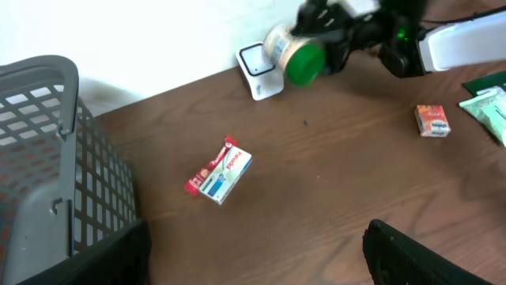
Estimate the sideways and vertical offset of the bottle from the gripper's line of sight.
right 5.5 centimeters, then up 2.2 centimeters
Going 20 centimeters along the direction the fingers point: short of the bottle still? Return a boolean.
true
